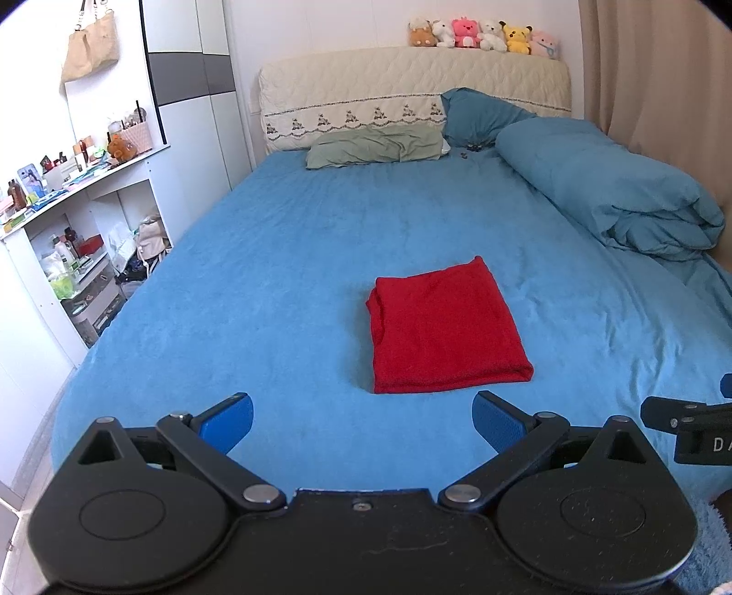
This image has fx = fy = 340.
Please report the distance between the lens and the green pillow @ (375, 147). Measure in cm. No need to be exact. 137 centimetres
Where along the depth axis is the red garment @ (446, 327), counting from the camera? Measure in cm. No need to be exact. 53 centimetres
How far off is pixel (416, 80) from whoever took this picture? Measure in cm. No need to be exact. 147 centimetres
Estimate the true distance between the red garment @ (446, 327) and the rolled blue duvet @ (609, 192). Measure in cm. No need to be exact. 58 centimetres
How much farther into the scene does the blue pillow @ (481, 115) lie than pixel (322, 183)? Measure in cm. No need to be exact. 24 centimetres
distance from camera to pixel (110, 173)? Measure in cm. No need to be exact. 82 centimetres
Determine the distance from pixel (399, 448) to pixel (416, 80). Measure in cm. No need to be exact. 180 centimetres
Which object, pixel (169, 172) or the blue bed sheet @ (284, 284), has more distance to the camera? pixel (169, 172)
